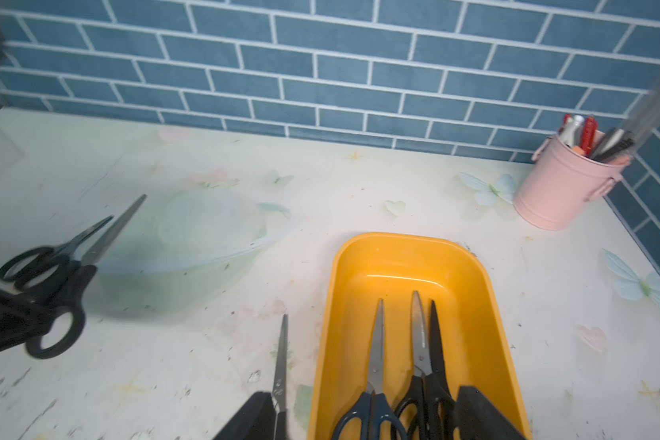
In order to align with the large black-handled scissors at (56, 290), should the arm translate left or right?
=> left
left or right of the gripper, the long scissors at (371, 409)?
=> right
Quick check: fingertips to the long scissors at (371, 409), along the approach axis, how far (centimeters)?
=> 9.8 cm
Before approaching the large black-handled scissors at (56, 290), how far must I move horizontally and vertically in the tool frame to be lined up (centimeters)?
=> 21.1 cm to the left, 2.1 cm down
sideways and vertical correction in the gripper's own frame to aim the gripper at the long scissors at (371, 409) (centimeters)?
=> 1.2 cm to the right, 15.1 cm down
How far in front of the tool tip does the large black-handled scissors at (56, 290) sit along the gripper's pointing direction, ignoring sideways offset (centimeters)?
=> 8.9 cm
